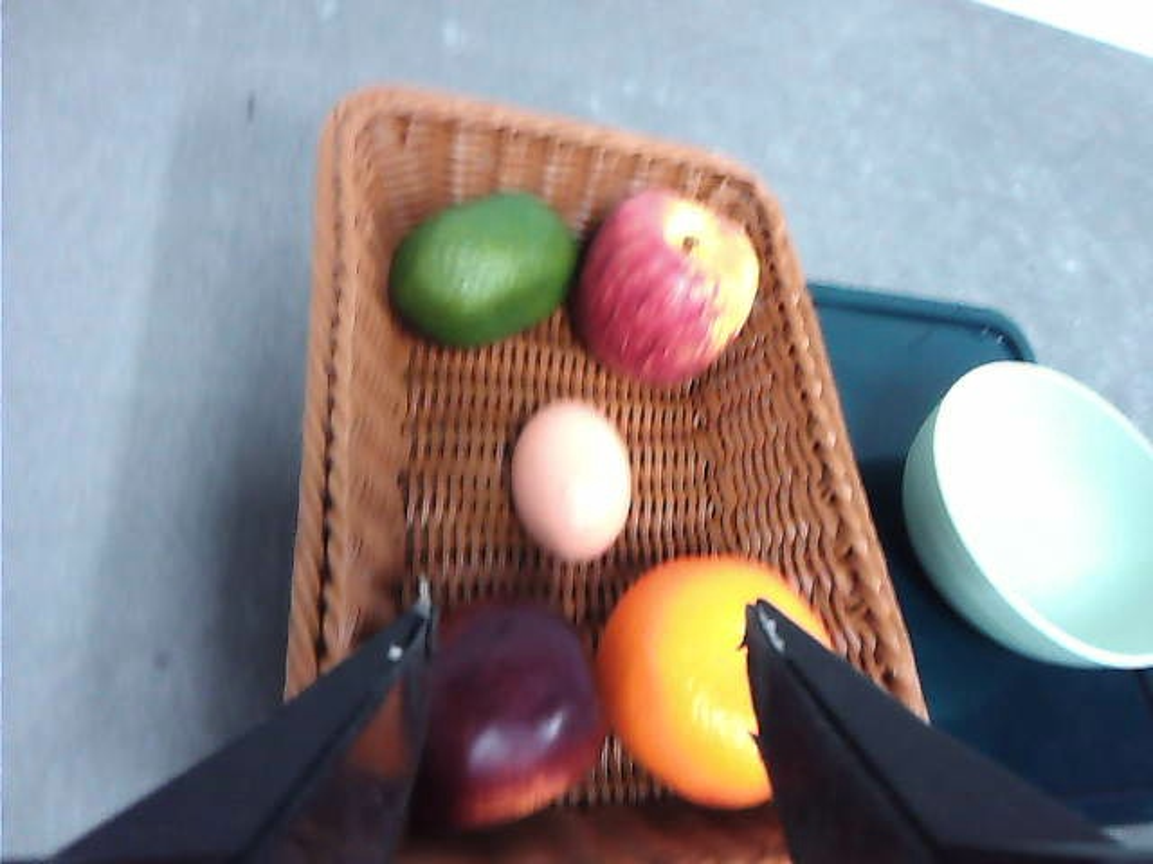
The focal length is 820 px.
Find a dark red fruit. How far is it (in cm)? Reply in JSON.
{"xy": [514, 715], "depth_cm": 22.0}
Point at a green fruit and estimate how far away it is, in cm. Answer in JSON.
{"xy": [485, 269], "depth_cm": 29.9}
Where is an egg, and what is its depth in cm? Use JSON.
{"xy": [571, 481], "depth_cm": 28.6}
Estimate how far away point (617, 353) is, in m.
0.332
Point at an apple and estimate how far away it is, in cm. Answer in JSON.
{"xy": [663, 283], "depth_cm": 30.7}
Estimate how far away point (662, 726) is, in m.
0.245
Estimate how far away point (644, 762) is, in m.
0.256
